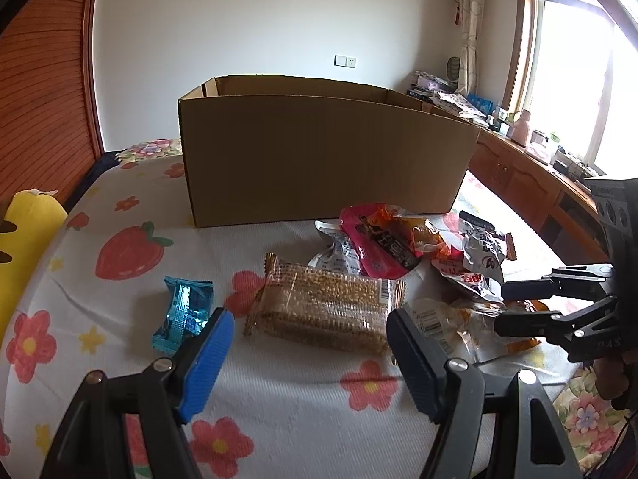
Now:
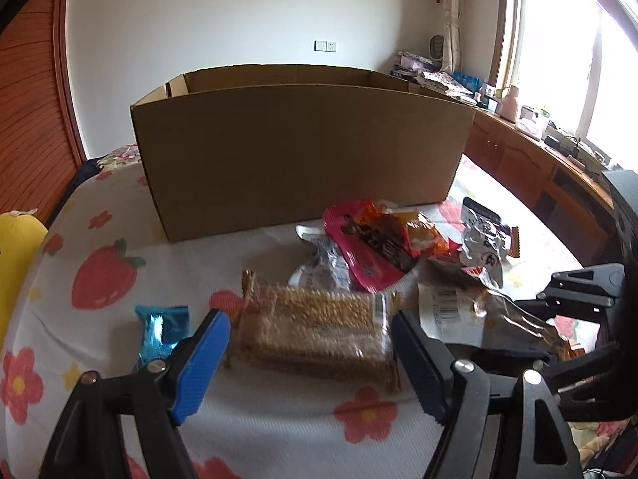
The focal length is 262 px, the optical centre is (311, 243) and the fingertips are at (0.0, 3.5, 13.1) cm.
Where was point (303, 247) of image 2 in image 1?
[320, 240]
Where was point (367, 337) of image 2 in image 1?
[374, 313]
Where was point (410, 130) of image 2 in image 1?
[422, 145]
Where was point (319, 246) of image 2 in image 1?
[335, 239]
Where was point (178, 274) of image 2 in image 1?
[204, 255]
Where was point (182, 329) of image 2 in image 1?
[208, 299]
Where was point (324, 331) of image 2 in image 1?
[336, 305]
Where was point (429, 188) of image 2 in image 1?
[436, 200]
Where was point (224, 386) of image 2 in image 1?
[242, 353]
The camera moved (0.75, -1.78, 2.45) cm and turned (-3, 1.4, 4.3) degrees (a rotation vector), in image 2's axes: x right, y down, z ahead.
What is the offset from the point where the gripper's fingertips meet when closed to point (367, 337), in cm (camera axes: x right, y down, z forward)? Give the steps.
Match in image 1: (374, 313)
Lens distortion: small
With the camera's turn undone = (374, 313) rotated by (3, -1.4, -4.3) degrees = (371, 294)
Disparity in y = 294 - 337 = -43 px
Pixels from centre = 294 - 243 = 51 px
Depth = (focal length * move down - pixels from centre * move ahead) / disparity = (262 * (-1.78) - 51 * 2.45) / (-43) = (-466.36 - 124.95) / (-43) = -591.31 / (-43) = 13.8 cm
Right of the camera ~ 3.2 cm
Down from the camera ~ 5.2 cm
Offset = (right, down, depth) - fingertips = (3.2, 5.2, 13.8) - (0.0, 3.5, 13.1) = (3.2, 1.7, 0.7) cm
Is that point where the fingertips would close? no
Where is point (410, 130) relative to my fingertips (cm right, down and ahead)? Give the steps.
Match in image 1: (422, 145)
Lens distortion: too large to triangulate
Depth ~ 20.0 cm
Right of the camera ~ 8.6 cm
Down from the camera ~ -9.8 cm
Offset = (right, down, depth) - fingertips = (8.6, -9.8, 20.0) - (0.0, 3.5, 13.1) = (8.6, -13.3, 6.9) cm
Is that point where the fingertips would close? no
